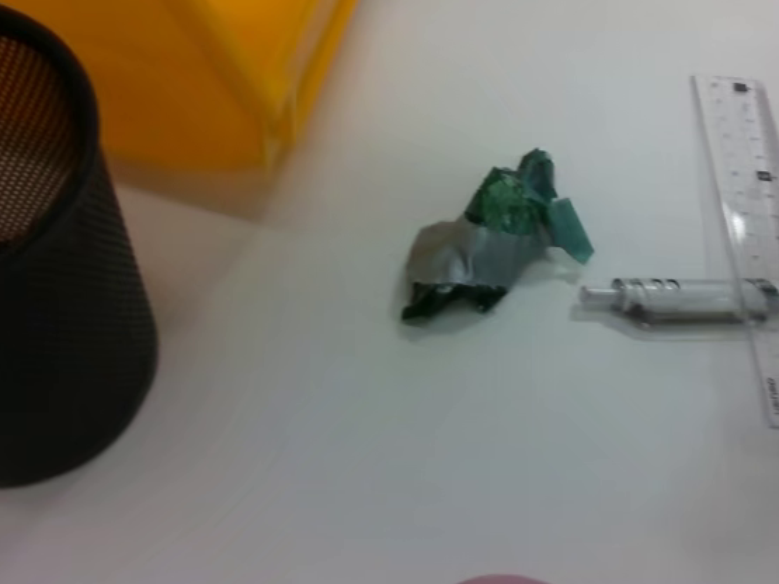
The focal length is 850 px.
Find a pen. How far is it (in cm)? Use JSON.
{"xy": [680, 299], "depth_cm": 28.0}
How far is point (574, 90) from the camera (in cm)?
33.7
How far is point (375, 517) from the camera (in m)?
0.242
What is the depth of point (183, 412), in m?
0.255
